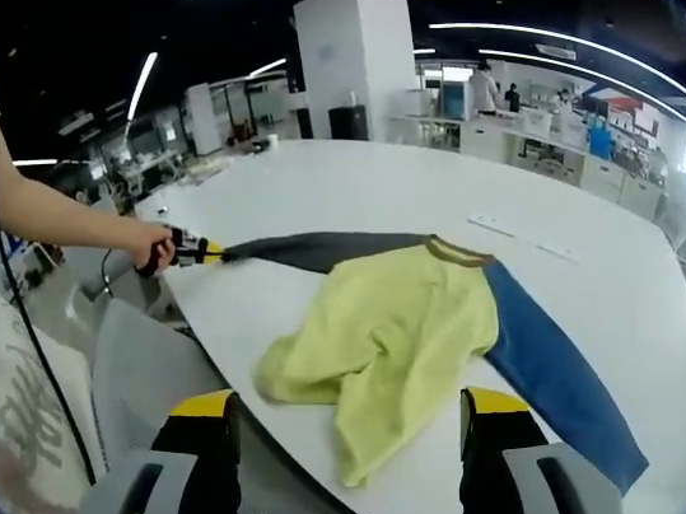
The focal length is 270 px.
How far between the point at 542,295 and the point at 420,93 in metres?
2.570

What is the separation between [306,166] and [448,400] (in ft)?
3.400

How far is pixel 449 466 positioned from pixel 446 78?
18.856 ft

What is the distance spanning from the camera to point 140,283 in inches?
51.52

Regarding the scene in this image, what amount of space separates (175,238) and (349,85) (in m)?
2.931

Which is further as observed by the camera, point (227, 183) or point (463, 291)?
point (227, 183)

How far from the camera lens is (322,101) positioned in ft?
9.786

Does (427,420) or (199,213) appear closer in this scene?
(427,420)

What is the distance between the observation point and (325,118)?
3.112m

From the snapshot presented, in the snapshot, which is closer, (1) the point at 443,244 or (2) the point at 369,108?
(1) the point at 443,244

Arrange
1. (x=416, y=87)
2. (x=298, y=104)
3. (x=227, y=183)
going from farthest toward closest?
1. (x=298, y=104)
2. (x=416, y=87)
3. (x=227, y=183)

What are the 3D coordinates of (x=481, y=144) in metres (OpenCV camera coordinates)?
(1.218, -1.027, 2.027)

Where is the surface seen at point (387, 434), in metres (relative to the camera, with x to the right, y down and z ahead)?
(0.044, 0.176, 0.223)

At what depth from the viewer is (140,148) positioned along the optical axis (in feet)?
14.022

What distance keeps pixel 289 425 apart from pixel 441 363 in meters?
0.193

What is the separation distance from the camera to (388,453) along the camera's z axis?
20.0cm

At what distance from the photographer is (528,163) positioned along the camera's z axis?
10.951 feet

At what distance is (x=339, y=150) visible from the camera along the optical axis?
1.262 meters

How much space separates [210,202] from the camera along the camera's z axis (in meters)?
0.923

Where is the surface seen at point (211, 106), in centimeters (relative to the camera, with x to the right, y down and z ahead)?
(-296.8, -349.1, 492.8)

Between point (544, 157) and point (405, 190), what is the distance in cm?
452.2

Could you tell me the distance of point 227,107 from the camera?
5124mm

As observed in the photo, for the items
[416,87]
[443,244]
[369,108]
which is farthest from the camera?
[416,87]
